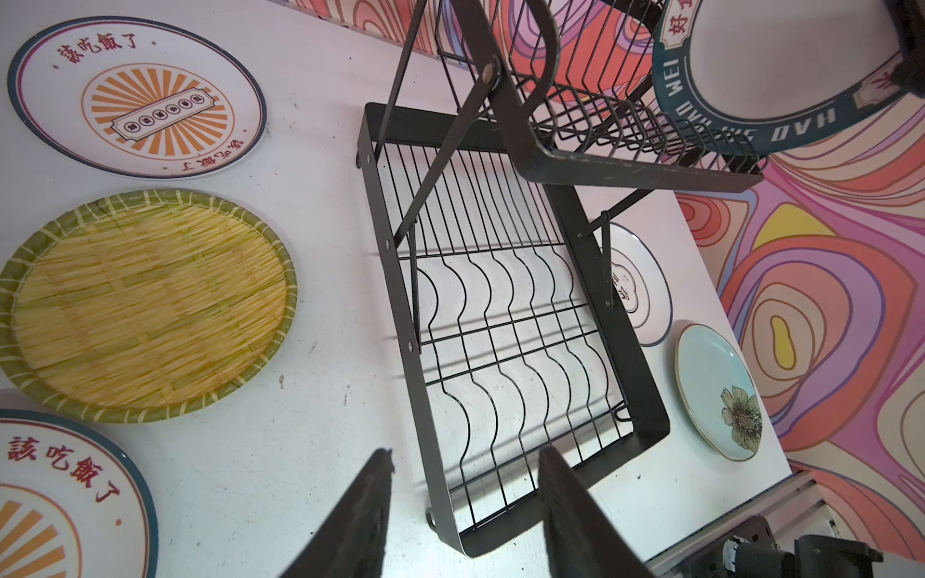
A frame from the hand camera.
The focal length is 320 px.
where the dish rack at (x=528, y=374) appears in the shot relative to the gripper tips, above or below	above
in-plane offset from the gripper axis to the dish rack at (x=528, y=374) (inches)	3.1 right / 6.9 down
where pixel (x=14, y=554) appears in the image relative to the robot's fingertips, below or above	below
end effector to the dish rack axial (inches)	9.4
